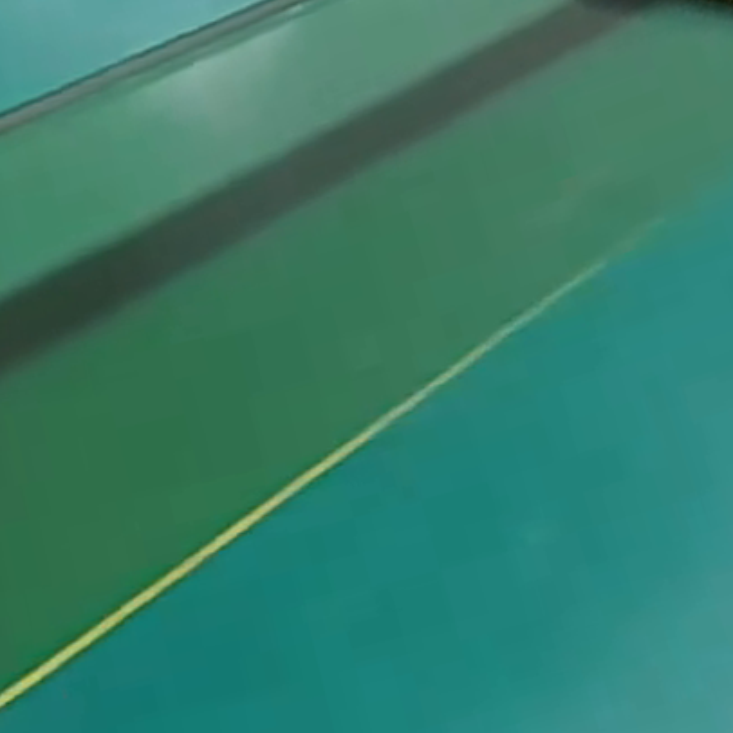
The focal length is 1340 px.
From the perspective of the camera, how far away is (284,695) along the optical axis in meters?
0.633

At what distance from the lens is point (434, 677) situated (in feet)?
2.236

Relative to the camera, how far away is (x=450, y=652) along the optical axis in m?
0.694

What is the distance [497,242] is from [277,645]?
233 mm

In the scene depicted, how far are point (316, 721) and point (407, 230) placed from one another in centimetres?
24.7

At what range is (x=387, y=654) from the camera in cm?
66.6

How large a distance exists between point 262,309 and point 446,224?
4.16 inches

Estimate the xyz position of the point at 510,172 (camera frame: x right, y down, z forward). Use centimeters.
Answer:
(7.4, -10.1, 69.5)

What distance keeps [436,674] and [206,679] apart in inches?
4.99

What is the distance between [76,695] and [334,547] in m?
0.148

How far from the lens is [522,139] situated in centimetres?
69.6

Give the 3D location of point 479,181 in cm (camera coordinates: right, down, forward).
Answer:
(5.9, -9.6, 69.5)

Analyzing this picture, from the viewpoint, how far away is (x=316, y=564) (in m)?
0.656

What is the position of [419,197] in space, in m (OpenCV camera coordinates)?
(0.027, -0.088, 0.692)

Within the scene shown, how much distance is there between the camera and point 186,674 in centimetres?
61.0

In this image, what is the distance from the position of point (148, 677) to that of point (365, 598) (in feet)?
0.393

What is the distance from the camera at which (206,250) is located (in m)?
0.671

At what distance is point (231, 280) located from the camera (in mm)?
677
